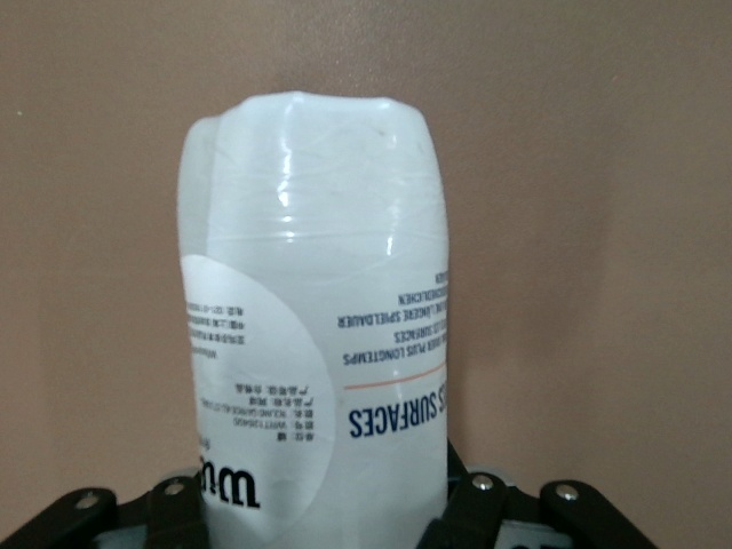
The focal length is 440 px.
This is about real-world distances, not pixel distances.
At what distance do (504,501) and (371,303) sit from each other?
0.059 metres

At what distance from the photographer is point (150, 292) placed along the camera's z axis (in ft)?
0.622

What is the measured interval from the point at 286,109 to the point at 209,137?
0.063 feet

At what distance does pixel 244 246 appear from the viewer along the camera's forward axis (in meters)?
0.091

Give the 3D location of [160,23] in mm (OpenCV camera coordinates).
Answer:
(-83, -101, 175)

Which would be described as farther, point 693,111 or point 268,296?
point 693,111

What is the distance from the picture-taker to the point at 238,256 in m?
0.092

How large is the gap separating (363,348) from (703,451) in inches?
6.85

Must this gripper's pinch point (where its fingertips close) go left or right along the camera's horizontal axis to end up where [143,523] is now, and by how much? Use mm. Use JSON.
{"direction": "left", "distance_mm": 44}

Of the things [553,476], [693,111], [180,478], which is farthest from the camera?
[553,476]

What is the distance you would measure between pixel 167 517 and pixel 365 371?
0.183ft

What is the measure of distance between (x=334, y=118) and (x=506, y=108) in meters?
0.103

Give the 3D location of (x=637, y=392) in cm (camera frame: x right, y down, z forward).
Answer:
(11.1, 4.8, 18.0)

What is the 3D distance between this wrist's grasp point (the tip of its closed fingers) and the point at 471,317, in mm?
71

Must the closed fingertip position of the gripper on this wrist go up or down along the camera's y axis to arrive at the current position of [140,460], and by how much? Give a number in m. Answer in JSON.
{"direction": "down", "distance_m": 0.024}

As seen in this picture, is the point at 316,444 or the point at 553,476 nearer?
the point at 316,444

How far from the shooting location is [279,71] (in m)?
0.174

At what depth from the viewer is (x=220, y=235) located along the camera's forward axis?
3.68 inches

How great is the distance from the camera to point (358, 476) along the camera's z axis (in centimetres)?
9.5

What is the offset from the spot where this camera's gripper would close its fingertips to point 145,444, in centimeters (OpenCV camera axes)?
(-9.0, 1.7, 3.5)

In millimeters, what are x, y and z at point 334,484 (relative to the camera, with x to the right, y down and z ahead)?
(-7, 44, 94)

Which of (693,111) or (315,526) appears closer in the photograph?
(315,526)

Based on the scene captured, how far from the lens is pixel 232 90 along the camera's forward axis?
17.6 centimetres

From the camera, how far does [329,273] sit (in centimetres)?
9.1

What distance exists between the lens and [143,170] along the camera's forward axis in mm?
184

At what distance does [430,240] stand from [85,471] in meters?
0.203

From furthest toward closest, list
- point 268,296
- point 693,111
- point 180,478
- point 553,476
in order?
point 553,476 > point 693,111 > point 180,478 > point 268,296
